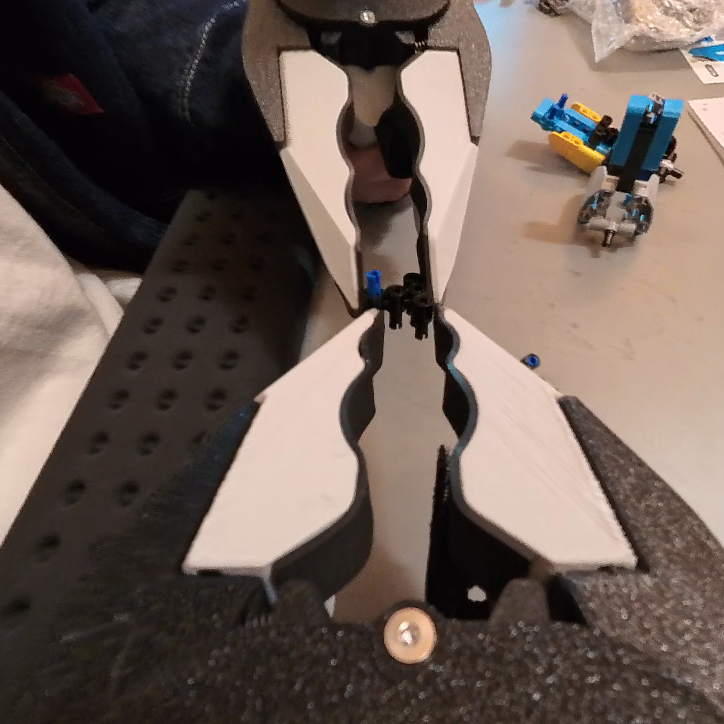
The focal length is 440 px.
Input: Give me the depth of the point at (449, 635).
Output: 51 mm from the camera.
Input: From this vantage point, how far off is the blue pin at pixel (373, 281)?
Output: 150 mm from the camera.
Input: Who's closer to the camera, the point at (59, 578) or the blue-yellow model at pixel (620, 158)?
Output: The point at (59, 578) is in front.
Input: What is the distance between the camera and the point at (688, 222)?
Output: I'd estimate 241 mm.
